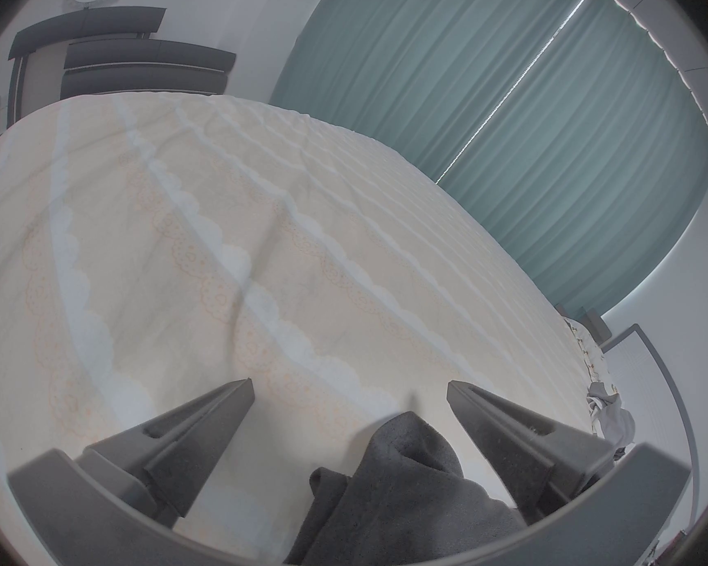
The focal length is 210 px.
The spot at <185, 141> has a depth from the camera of 14.2 centimeters.
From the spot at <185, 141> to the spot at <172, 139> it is 1.3 centimeters.
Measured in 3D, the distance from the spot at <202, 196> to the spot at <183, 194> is 1.2 centimeters.
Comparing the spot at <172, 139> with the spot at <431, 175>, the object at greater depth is the spot at <431, 175>.
